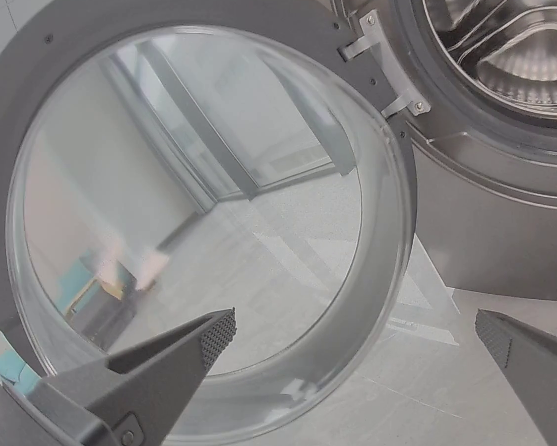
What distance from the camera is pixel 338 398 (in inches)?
19.22

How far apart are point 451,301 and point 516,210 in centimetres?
29.3

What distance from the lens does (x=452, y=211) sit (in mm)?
315

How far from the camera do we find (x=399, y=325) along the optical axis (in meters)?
0.512

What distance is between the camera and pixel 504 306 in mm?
354

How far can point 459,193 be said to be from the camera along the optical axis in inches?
11.14

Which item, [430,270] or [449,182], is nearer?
[449,182]

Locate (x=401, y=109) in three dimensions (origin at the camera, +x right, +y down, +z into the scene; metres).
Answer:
(0.131, -0.124, 0.242)

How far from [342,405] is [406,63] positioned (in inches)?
23.67

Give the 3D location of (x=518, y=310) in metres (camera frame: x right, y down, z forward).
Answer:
(0.409, 0.180, 0.327)

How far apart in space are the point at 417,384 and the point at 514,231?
32.2 cm

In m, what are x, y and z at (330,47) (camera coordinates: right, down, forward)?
(0.041, -0.162, 0.204)

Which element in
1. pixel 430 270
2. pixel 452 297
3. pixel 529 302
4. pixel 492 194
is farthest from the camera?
pixel 430 270

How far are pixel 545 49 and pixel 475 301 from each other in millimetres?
496

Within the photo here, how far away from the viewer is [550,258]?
0.764 ft

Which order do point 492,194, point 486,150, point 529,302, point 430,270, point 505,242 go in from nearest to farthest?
point 486,150
point 492,194
point 505,242
point 529,302
point 430,270

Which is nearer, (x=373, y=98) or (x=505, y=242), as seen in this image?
(x=373, y=98)

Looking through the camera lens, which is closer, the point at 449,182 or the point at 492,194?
the point at 492,194

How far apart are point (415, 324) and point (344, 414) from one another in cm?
23.7

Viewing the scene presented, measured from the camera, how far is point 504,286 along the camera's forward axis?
344mm

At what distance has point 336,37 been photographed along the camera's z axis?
0.677ft

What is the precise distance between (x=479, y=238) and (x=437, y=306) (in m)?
0.226

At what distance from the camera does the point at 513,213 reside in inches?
9.38
